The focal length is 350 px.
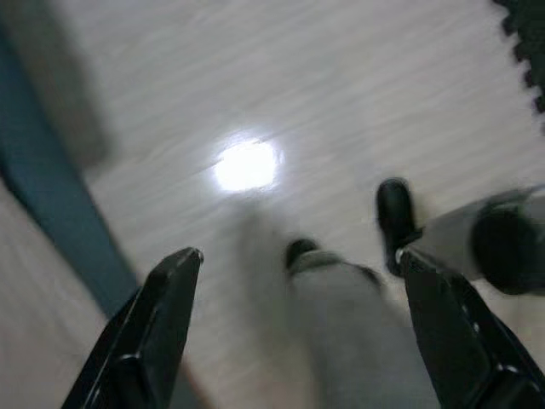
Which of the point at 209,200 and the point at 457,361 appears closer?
the point at 457,361

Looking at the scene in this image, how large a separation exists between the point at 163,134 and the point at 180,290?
0.621 m

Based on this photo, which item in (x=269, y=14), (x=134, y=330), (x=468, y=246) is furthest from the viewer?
(x=269, y=14)

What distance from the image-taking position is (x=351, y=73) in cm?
65.3

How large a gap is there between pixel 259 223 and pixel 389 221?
24.4 centimetres

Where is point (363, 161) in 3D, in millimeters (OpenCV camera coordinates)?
(173, -81, 665)

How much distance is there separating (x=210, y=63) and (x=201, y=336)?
1.729 feet

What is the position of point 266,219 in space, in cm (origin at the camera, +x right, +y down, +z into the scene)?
(-1.2, 3.0, 67.3)

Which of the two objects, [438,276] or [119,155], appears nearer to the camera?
[438,276]

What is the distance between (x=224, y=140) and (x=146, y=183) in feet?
0.568

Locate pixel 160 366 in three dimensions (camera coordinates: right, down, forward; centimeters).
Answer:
(-2.5, 3.6, 7.6)

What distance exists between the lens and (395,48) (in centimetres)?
65.0

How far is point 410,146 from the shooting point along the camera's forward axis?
657 millimetres

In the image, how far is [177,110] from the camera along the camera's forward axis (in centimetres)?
66.1

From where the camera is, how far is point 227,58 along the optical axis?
2.131 feet

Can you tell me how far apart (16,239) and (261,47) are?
1.639ft

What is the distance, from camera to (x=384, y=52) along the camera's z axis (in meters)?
0.649

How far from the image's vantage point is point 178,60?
2.147ft

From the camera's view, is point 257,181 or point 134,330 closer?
point 134,330

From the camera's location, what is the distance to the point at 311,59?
65.0 cm

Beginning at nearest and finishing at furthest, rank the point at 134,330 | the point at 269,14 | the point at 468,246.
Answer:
the point at 134,330 → the point at 468,246 → the point at 269,14

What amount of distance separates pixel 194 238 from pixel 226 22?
0.411m

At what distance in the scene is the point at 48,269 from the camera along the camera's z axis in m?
0.401
